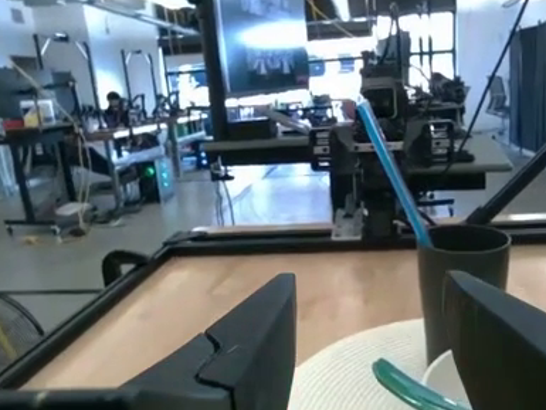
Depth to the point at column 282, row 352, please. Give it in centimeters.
Close to 8.6 cm.
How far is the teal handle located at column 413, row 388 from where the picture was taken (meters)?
The camera is 0.270 m from the teal handle located at column 413, row 388.
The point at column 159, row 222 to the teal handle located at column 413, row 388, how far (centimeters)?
Looks like 428.8 cm.
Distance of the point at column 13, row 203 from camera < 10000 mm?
yep
